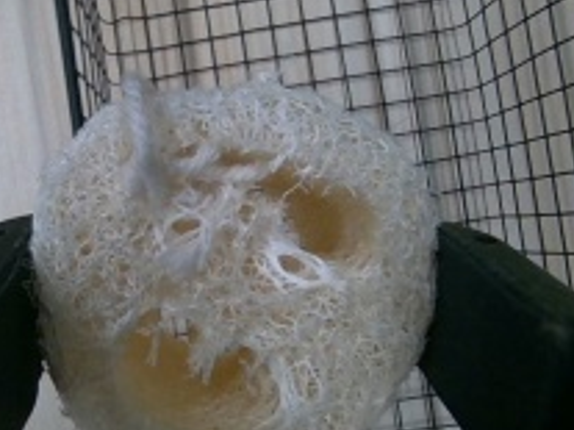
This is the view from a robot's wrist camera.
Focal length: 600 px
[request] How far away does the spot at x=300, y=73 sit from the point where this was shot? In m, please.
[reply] 0.25 m
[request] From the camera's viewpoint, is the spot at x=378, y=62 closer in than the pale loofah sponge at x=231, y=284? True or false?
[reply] false
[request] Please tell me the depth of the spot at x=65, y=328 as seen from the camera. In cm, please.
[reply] 8 cm
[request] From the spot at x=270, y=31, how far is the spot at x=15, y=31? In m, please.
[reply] 0.11 m
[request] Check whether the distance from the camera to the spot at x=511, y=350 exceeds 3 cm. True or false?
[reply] true
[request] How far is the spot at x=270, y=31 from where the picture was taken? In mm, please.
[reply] 249 mm
